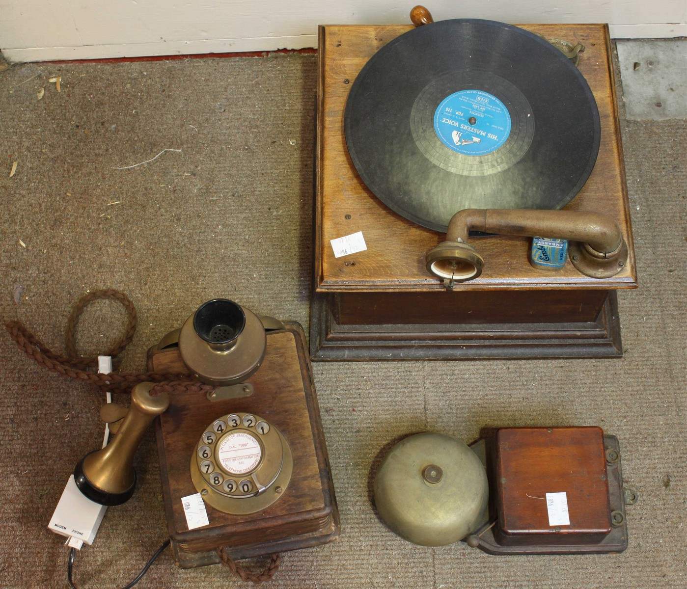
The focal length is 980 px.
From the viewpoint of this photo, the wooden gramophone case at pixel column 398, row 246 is 37.8 inches away.
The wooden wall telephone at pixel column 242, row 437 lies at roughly 36.2 inches from the camera.
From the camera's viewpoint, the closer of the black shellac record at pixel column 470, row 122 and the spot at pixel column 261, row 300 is the black shellac record at pixel column 470, row 122.
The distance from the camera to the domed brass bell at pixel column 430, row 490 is 38.6 inches.
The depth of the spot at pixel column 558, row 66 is 38.1 inches.
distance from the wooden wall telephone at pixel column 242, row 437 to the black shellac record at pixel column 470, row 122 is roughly 14.7 inches
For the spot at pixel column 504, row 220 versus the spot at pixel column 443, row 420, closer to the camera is the spot at pixel column 504, row 220.
